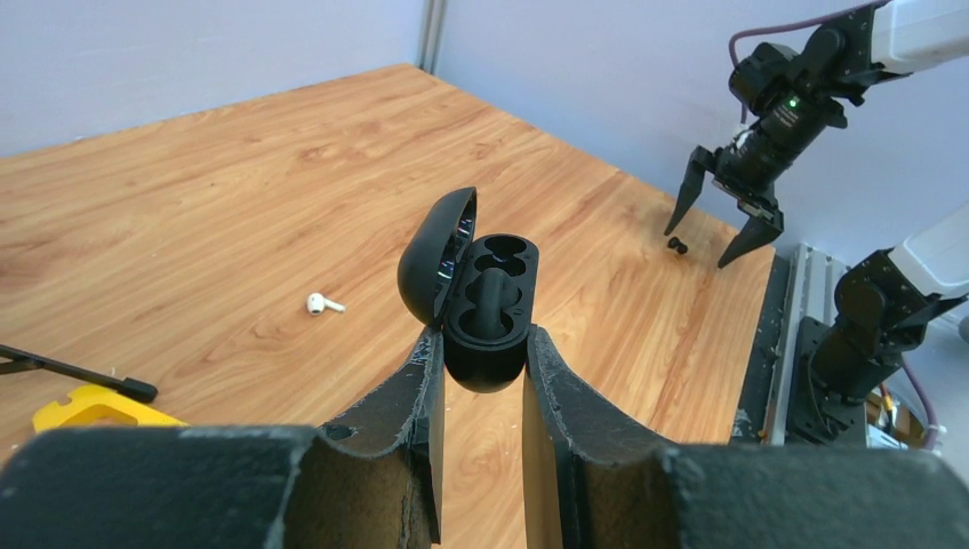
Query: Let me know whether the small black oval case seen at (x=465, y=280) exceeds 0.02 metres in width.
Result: yes
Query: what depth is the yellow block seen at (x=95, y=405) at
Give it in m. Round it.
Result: The camera is 0.31 metres from the yellow block seen at (x=95, y=405).
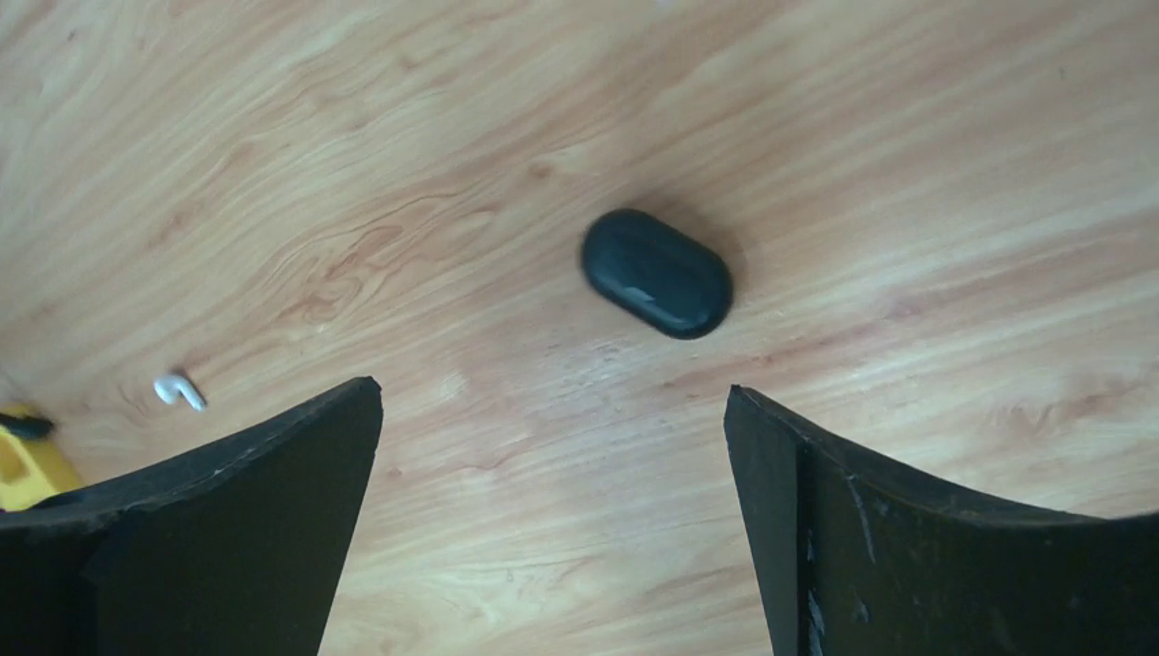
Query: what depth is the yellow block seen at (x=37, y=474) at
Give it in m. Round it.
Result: The camera is 0.40 metres from the yellow block seen at (x=37, y=474).
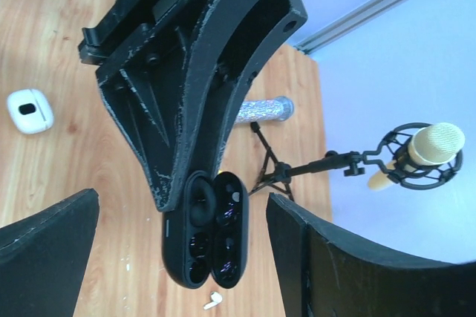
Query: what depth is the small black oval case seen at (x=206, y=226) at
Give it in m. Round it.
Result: The camera is 0.18 metres from the small black oval case seen at (x=206, y=226).
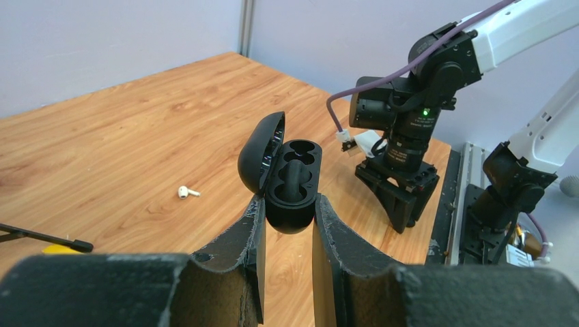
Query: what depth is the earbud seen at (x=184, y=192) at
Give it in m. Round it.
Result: The camera is 0.44 metres from the earbud seen at (x=184, y=192).
